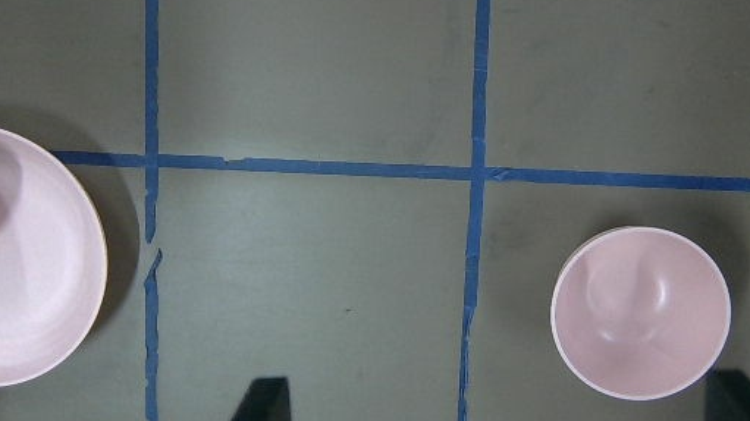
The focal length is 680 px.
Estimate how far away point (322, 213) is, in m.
0.51
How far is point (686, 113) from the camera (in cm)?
49.5
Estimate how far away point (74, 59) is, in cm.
50.3
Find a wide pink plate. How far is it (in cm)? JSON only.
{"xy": [40, 260], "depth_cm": 51.7}
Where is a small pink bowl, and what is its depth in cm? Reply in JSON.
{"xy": [640, 302], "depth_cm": 51.0}
